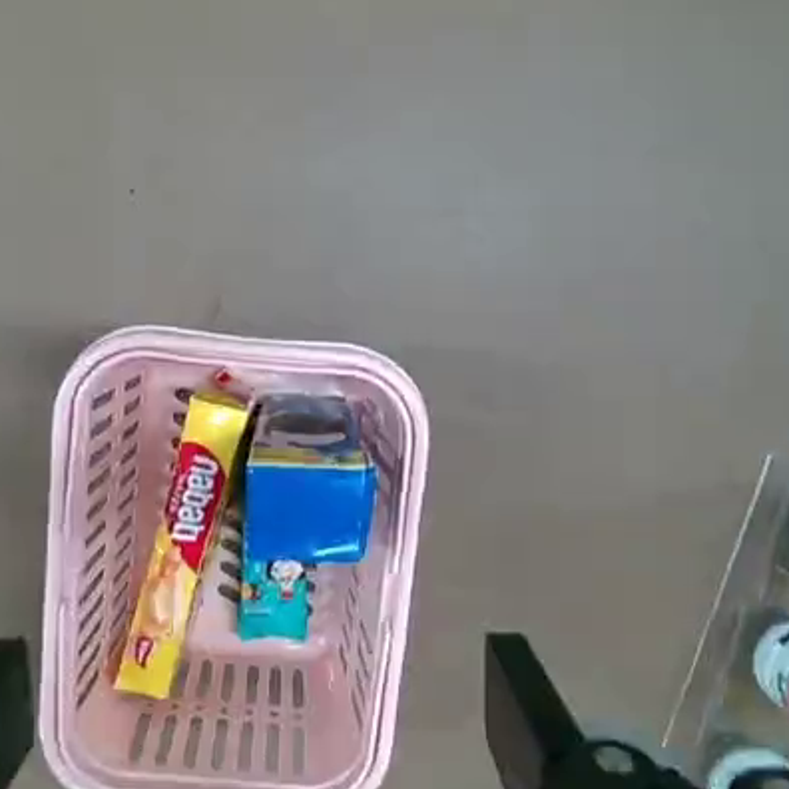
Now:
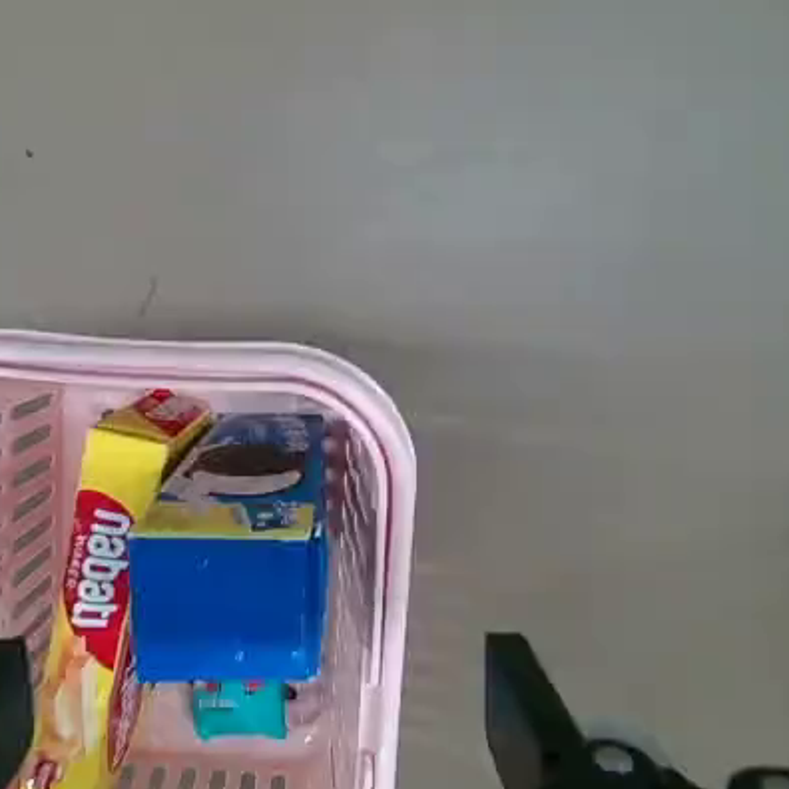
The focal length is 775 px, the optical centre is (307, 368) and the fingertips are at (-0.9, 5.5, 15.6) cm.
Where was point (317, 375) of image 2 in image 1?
[369, 365]
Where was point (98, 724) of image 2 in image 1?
[183, 612]
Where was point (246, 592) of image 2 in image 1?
[324, 503]
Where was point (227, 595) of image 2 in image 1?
[312, 504]
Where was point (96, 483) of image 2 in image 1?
[196, 437]
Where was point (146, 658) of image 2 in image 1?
[254, 546]
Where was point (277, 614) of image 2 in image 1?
[344, 518]
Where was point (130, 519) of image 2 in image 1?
[218, 463]
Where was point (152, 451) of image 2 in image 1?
[235, 416]
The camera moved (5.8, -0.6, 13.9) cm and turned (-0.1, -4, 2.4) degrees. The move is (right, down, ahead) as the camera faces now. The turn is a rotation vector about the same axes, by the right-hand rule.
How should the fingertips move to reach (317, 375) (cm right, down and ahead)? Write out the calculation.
In image 1: (369, 365)
Lens distortion: small
Corrected for the turn = (369, 365) rotated by (0.1, 4, -2.4) degrees = (424, 360)
Parallax in x = 424 - 317 = 107 px
Pixels from centre = 424 - 307 = 117 px
Depth = (focal length * move right - pixels from centre * move ahead) / parallax = (775 * 5.8 - 117 * 13.9) / 107 = (4495 - 1626.3) / 107 = 2868.7 / 107 = 26.8 cm
Right of the camera = (x - centre x) * depth / focal length = (317 - 307) * 26.8 / 775 = 0.3 cm
Down from the camera = (y - centre y) * depth / focal length = (375 - 368) * 26.8 / 775 = 0.2 cm
Offset = (right, down, depth) - fingertips = (0.3, 0.2, 26.8) - (-0.9, 5.5, 15.6) = (1.2, -5.3, 11.2) cm
Between the fingers? no
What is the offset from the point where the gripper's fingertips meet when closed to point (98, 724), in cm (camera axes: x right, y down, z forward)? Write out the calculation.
In image 1: (183, 612)
Lens distortion: small
Corrected for the turn = (183, 612) rotated by (0.1, 4, -2.4) degrees = (248, 612)
Parallax in x = 248 - 98 = 150 px
Pixels from centre = 248 - 307 = -59 px
Depth = (focal length * move right - pixels from centre * move ahead) / parallax = (775 * 5.8 - (-59) * 13.9) / 150 = (4495 - (-820.1)) / 150 = 5315.1 / 150 = 35.4 cm
Right of the camera: about -9.7 cm
Down from the camera: about 16.5 cm
Offset = (right, down, depth) - fingertips = (-9.7, 16.5, 35.4) - (-0.9, 5.5, 15.6) = (-8.8, 11.0, 19.8) cm
Between the fingers? no
